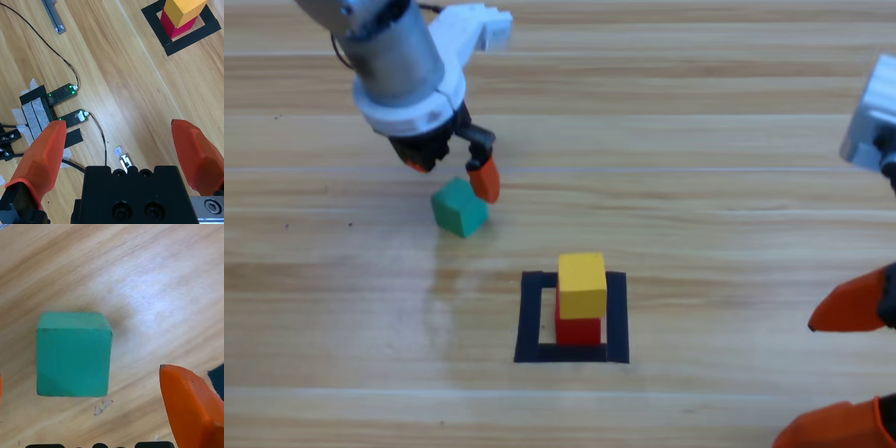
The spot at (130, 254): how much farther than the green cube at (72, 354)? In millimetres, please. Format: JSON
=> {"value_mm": 30}
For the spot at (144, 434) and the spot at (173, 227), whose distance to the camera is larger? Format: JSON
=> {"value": "spot at (144, 434)"}
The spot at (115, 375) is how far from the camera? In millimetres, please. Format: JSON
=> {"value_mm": 204}
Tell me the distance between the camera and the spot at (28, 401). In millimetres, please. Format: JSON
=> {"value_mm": 200}
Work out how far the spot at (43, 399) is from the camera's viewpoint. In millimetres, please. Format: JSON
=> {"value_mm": 202}
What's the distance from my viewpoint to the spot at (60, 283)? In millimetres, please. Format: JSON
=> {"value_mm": 181}
